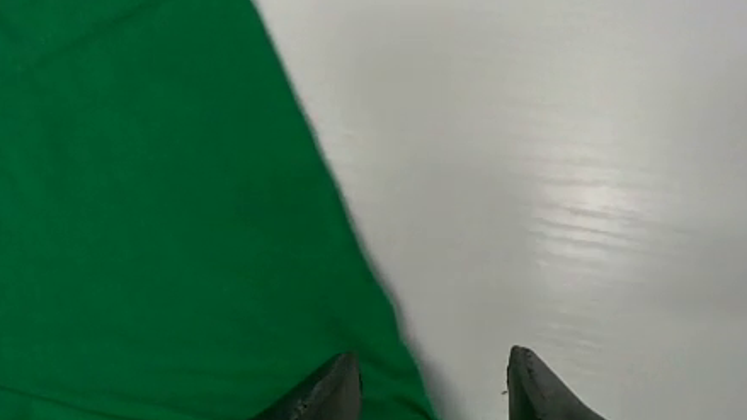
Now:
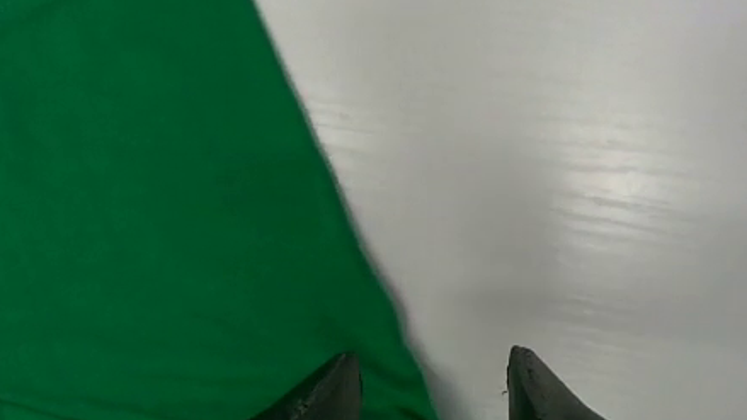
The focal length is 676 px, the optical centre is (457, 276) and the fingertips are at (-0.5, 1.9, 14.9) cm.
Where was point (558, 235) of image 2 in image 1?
[551, 244]
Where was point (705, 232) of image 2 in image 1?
[693, 242]
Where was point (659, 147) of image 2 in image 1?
[648, 167]
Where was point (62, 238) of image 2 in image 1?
[90, 246]
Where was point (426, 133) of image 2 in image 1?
[424, 152]
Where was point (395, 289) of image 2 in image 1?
[394, 292]
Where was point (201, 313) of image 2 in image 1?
[216, 313]
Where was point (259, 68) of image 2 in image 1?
[273, 95]
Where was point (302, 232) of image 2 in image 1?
[309, 240]
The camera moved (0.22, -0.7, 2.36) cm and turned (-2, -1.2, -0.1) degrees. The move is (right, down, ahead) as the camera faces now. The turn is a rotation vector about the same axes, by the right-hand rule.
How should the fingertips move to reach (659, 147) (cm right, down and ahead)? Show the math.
Same point in image 1: (648, 167)
Lens distortion: too large to triangulate
Depth by eye: about 18.5 cm
Right of the camera = (x - centre x) * depth / focal length = (659 - 457) * 18.5 / 676 = 5.5 cm
Down from the camera = (y - centre y) * depth / focal length = (147 - 276) * 18.5 / 676 = -3.5 cm
From the fingertips = (right, down, depth) - fingertips = (5.5, -3.5, 18.5) - (-0.5, 1.9, 14.9) = (6.0, -5.4, 3.6) cm
Between the fingers? no
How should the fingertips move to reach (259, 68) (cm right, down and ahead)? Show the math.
Same point in image 1: (273, 95)
Lens distortion: small
With the camera's turn undone = (273, 95) rotated by (2, 1.2, 0.1) degrees = (287, 70)
Disparity in x = 287 - 259 = 28 px
Pixels from centre = 287 - 457 = -170 px
Depth = (focal length * move right - pixels from centre * move ahead) / disparity = (676 * 0.22 - (-170) * 2.36) / 28 = (148.72 - (-401.2)) / 28 = 549.92 / 28 = 19.6 cm
Right of the camera = (x - centre x) * depth / focal length = (259 - 457) * 19.6 / 676 = -5.7 cm
Down from the camera = (y - centre y) * depth / focal length = (68 - 276) * 19.6 / 676 = -6.0 cm
From the fingertips = (right, down, depth) - fingertips = (-5.7, -6.0, 19.6) - (-0.5, 1.9, 14.9) = (-5.2, -7.9, 4.7) cm
Between the fingers? no
